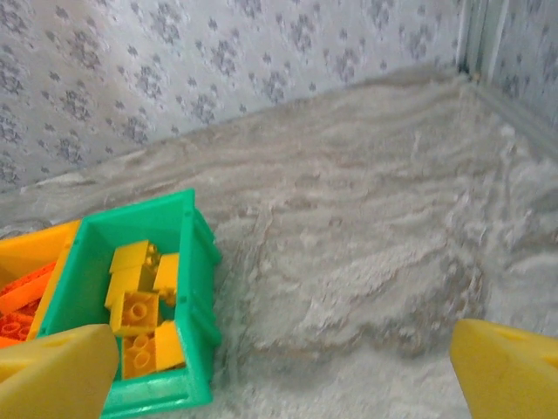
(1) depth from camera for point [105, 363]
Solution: It's roughly 89 millimeters from the lens.
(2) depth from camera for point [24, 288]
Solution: It's roughly 329 millimeters from the lens.
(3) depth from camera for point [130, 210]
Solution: It's roughly 331 millimeters from the lens.
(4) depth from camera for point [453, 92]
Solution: It's roughly 469 millimeters from the lens.
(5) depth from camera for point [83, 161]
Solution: It's roughly 565 millimeters from the lens.
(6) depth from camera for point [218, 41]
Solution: It's roughly 471 millimeters from the lens.
